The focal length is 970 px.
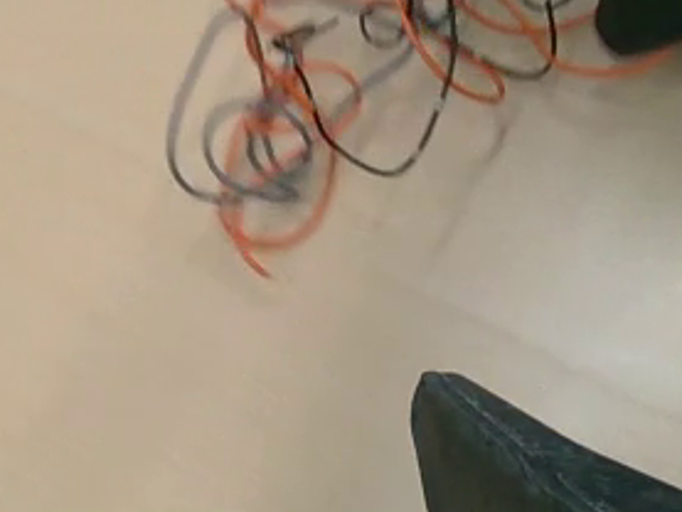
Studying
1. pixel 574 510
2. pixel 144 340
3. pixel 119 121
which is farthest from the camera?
pixel 119 121

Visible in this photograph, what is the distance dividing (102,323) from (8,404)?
4.0 centimetres

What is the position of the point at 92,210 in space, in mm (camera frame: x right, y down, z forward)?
(-83, -15, 312)

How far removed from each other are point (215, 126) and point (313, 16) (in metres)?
0.049

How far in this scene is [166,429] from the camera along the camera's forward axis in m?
0.278

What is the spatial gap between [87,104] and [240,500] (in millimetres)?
150

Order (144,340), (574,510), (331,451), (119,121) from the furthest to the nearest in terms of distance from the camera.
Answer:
1. (119,121)
2. (144,340)
3. (331,451)
4. (574,510)

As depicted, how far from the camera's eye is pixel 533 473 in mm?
105

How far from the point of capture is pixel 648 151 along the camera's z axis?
275mm

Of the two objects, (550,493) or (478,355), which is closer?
(550,493)

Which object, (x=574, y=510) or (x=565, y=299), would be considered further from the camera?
(x=565, y=299)

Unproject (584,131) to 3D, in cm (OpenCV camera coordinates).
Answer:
(6.6, -3.4, 28.2)

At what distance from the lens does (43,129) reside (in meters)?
0.330

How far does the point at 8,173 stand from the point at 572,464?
266mm

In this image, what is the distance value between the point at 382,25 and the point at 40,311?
0.467ft

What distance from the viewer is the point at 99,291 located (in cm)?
30.0

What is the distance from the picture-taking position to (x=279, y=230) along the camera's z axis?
0.293m

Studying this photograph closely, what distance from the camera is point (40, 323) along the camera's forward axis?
0.988 feet

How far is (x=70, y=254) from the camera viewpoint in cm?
30.8

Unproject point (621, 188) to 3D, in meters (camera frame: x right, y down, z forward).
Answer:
(0.074, -0.018, 0.273)

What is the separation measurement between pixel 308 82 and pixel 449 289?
3.30 inches

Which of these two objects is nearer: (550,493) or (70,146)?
(550,493)

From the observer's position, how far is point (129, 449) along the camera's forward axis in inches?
10.95
